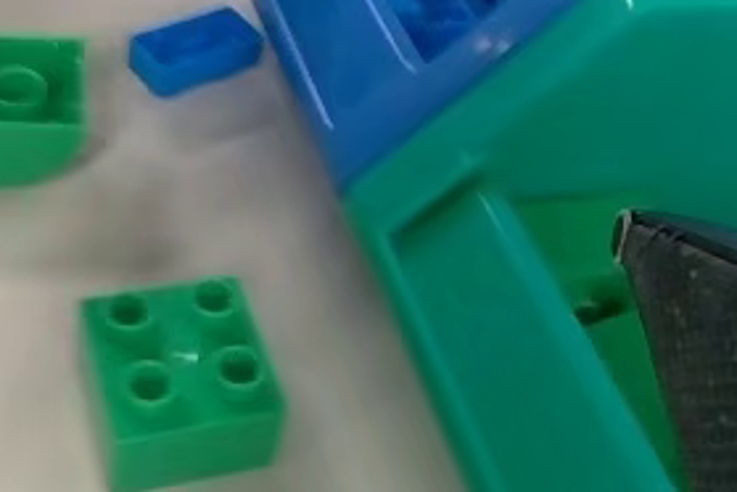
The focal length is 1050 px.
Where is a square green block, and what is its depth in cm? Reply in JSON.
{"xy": [183, 390], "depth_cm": 18.2}
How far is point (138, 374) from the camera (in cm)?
18.1
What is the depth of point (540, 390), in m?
0.16
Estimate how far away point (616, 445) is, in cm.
15.1
